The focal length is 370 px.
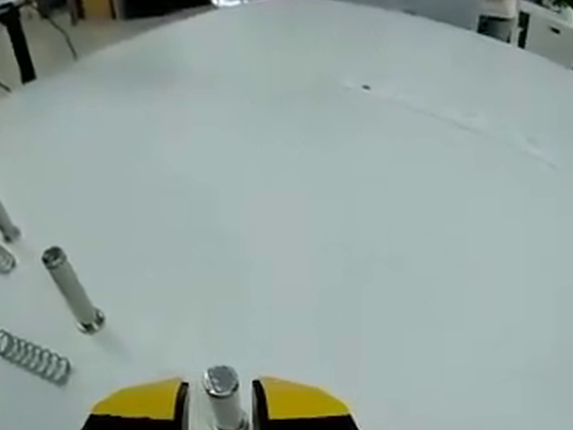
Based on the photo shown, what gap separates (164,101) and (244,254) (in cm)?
26.3

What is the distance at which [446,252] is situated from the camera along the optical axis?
0.235m

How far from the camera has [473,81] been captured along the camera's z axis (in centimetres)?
50.2

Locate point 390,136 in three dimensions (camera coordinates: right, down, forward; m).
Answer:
(0.103, -0.075, 0.349)

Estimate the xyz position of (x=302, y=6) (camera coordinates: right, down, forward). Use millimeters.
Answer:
(65, -539, 869)

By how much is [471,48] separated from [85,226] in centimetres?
78.0

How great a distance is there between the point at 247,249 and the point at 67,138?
257 mm

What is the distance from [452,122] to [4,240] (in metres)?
0.449

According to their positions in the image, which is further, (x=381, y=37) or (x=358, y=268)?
(x=381, y=37)

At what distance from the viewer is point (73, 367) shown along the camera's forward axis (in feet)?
0.528

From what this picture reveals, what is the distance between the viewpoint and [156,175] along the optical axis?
292mm

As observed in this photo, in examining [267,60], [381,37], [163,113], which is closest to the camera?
[163,113]

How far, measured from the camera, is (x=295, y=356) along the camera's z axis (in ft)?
0.583

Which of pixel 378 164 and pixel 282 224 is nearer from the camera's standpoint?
pixel 282 224

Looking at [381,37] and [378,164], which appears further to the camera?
[381,37]

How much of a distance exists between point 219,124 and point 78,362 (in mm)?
262

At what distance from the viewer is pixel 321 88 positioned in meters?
0.431

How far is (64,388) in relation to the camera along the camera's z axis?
0.151m

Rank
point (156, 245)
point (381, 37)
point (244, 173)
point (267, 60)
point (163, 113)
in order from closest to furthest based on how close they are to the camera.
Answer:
point (156, 245), point (244, 173), point (163, 113), point (267, 60), point (381, 37)

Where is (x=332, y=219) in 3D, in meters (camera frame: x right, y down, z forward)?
(0.032, 0.003, 0.257)

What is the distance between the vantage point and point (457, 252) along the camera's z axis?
23.6 centimetres

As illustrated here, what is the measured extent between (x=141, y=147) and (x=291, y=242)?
7.15 inches

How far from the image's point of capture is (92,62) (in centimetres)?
55.2
